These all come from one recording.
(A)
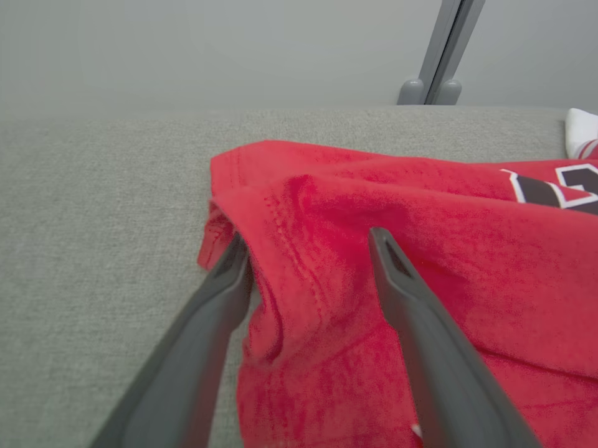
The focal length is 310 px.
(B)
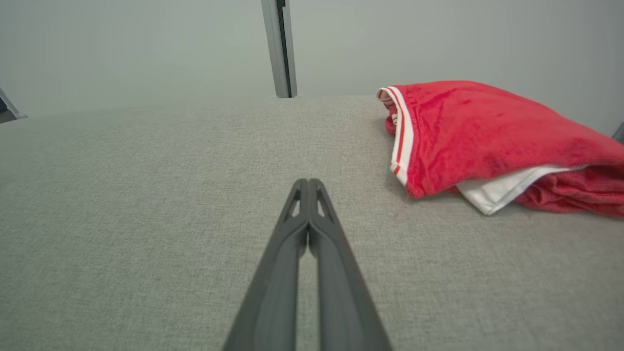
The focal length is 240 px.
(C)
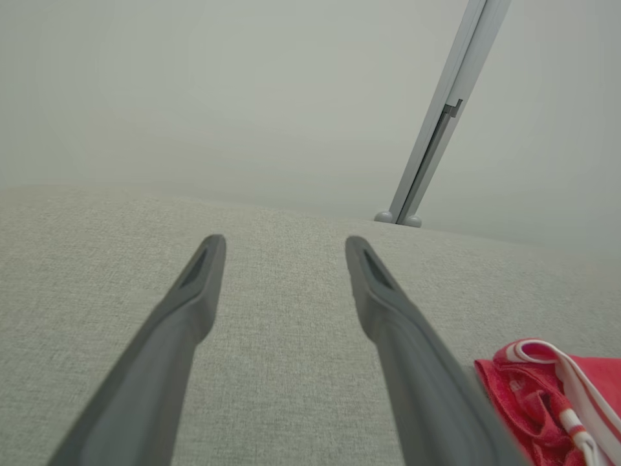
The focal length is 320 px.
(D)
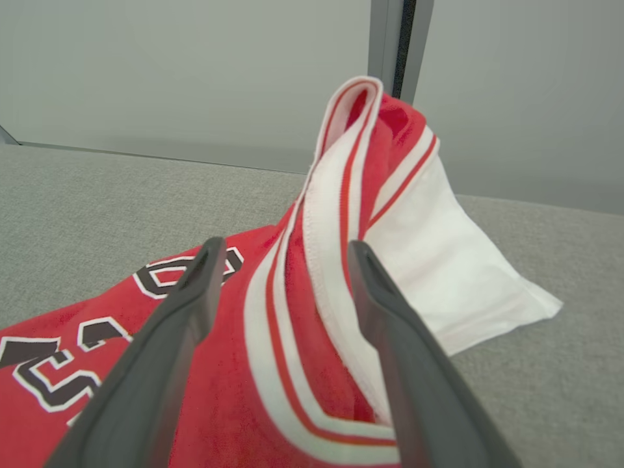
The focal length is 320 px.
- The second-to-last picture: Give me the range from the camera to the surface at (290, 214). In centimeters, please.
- about 40.8 cm
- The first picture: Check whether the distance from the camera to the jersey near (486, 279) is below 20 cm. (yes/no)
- yes
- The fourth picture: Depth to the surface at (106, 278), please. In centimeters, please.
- about 20.7 cm
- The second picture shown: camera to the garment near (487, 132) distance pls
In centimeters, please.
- about 19.3 cm
